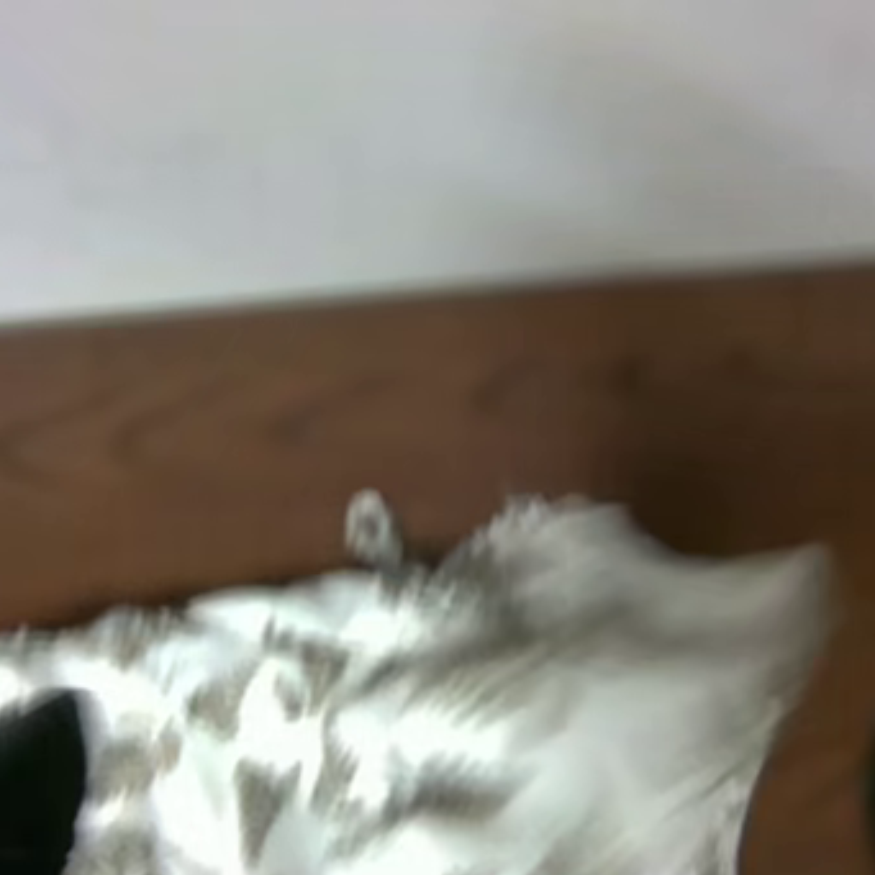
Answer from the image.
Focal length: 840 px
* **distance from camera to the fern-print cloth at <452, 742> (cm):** 44
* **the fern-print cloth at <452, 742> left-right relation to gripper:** left
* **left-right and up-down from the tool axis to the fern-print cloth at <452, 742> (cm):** left by 2; down by 25
